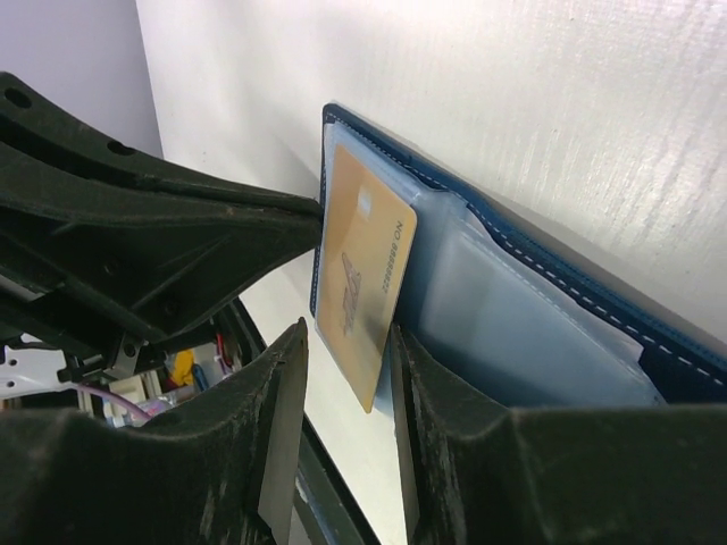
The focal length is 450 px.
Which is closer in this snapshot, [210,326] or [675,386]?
[675,386]

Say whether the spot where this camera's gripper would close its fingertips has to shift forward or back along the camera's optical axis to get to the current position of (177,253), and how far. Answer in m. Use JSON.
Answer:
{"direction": "forward", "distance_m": 0.019}

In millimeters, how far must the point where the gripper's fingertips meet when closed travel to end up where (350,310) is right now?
17

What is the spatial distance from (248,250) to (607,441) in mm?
158

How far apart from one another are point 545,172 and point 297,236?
0.104m

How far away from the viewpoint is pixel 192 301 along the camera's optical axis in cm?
18.5

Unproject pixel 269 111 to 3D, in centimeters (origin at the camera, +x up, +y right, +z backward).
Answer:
(8.3, -4.9, -22.6)

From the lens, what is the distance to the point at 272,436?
0.091 m

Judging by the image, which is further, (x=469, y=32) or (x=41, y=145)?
(x=41, y=145)

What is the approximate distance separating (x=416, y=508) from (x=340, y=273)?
3.79 inches

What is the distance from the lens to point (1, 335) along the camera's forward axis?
17.7 cm

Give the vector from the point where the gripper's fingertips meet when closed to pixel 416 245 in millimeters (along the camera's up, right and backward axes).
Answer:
(28, 20, 20)

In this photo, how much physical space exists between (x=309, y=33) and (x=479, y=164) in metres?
0.102

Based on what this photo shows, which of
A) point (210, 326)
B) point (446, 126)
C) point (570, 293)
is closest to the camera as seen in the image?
point (570, 293)

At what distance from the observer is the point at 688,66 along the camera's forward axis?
0.069 m

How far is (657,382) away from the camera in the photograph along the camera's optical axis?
80 mm

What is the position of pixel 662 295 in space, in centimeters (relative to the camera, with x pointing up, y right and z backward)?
(-0.4, 5.4, -8.0)

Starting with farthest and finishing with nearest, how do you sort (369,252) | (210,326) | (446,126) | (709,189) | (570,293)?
1. (210,326)
2. (369,252)
3. (446,126)
4. (570,293)
5. (709,189)

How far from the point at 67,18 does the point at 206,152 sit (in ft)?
1.054

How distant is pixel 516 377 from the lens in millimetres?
109

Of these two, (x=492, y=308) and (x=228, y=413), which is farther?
(x=492, y=308)

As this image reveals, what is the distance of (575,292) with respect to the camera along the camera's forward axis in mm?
92

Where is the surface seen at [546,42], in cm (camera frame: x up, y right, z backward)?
(4.6, 3.6, -8.8)

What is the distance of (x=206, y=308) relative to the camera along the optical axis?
0.186m

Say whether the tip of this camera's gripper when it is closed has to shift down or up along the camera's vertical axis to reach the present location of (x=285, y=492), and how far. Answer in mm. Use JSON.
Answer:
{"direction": "down", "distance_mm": 32}

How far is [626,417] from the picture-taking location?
3.4 centimetres
